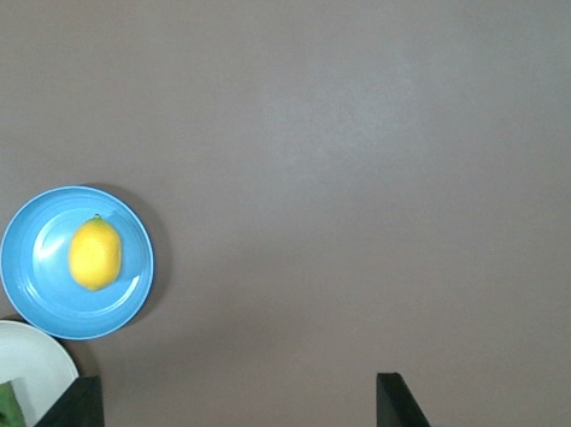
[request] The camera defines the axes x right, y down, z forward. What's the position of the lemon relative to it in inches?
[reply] (-8.2, 1.6, 21.8)
